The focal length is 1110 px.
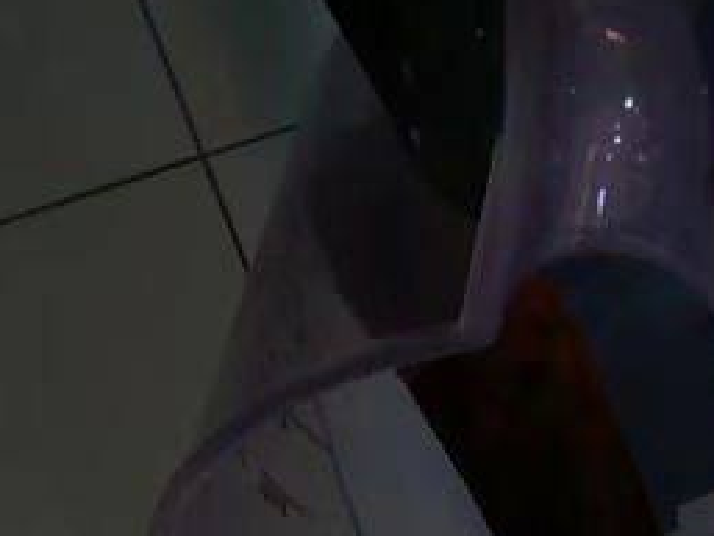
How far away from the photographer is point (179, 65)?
832 mm

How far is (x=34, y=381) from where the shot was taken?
88.6cm

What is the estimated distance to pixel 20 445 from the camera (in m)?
0.89

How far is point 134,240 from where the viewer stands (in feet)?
2.83

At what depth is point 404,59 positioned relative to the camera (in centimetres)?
7.8

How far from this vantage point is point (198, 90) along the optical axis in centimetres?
83.2
